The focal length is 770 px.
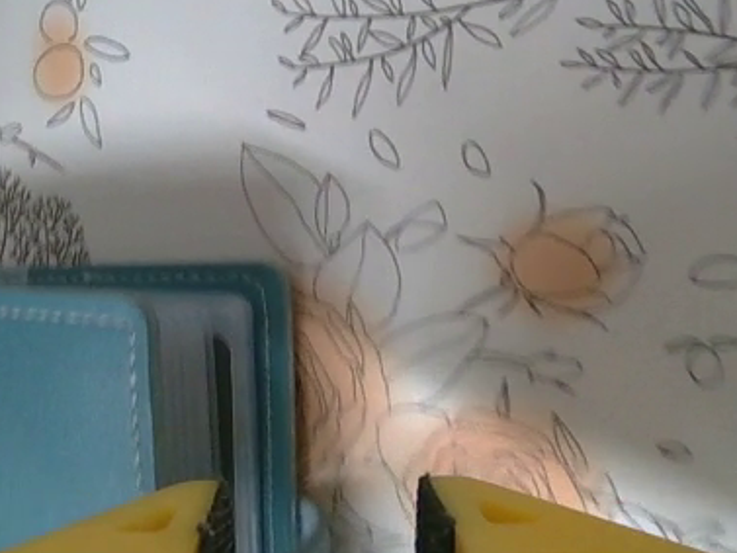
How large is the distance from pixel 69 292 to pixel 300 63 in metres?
0.055

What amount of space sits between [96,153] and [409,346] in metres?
0.073

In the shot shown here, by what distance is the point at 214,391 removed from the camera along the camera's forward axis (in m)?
0.118

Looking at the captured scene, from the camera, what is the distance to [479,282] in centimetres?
12.5

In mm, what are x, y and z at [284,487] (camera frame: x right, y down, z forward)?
(-14, 36, 132)

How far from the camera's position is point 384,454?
0.436 feet

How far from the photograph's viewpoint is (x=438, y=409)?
0.129m

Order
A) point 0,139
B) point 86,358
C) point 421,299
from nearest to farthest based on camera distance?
point 86,358
point 421,299
point 0,139

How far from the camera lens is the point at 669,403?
118 mm

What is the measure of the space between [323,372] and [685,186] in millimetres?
65

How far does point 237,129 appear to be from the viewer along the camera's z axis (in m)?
0.137

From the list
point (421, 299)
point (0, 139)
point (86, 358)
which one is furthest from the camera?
point (0, 139)

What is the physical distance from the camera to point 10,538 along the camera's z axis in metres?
0.123

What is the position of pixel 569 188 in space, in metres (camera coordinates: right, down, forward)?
(0.031, -0.014, 0.120)

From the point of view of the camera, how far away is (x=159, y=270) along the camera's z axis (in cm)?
14.1

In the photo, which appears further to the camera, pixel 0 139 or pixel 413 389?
pixel 0 139

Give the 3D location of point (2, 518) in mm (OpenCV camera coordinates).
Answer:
(-59, 39, 123)

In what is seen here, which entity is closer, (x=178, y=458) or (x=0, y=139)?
(x=178, y=458)

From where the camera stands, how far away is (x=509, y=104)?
121 mm

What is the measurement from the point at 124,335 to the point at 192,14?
0.066 meters

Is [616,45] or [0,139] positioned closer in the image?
[616,45]

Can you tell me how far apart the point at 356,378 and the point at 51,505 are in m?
0.053

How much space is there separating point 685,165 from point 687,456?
43 millimetres
